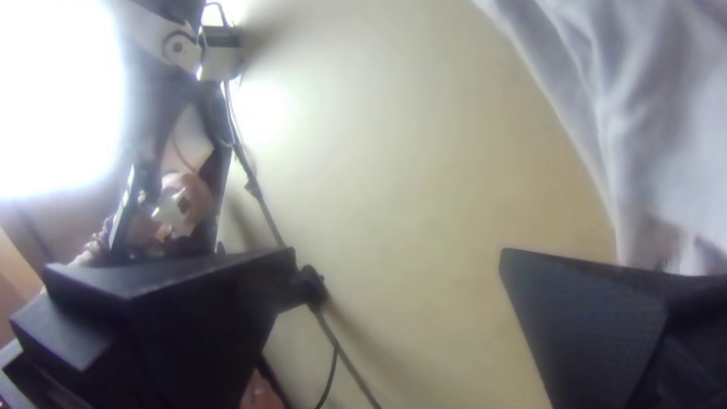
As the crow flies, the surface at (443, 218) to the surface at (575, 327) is 15.3 centimetres.
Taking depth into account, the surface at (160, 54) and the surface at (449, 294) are 42.7 centimetres apart.
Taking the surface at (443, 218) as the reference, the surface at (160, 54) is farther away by 13.2 centimetres.
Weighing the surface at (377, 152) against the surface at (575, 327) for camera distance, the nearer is the surface at (575, 327).
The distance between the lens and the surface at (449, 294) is 22.4 centimetres.
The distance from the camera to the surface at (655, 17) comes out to 7.6 centimetres.
